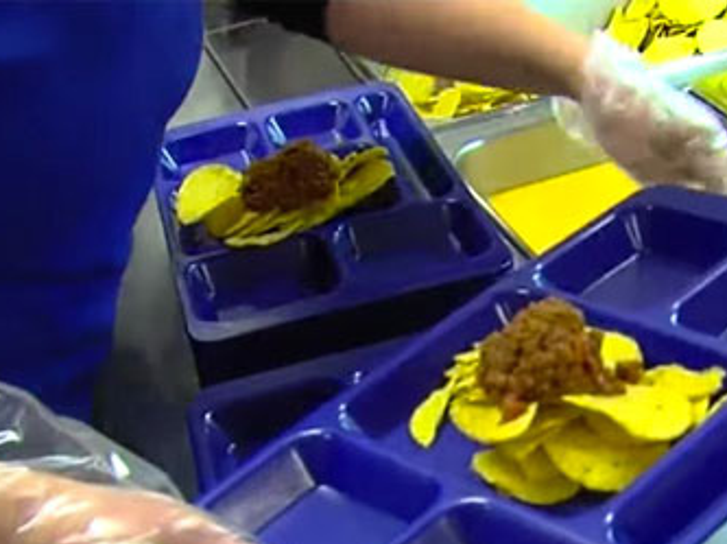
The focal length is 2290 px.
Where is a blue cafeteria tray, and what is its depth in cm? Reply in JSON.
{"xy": [332, 256], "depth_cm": 172.8}
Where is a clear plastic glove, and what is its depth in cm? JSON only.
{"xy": [649, 123], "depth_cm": 179.5}
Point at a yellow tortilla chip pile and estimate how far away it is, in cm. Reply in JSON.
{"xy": [573, 427], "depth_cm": 141.9}
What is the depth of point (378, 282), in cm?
168.7
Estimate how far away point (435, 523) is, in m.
1.382
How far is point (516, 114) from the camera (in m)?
2.174
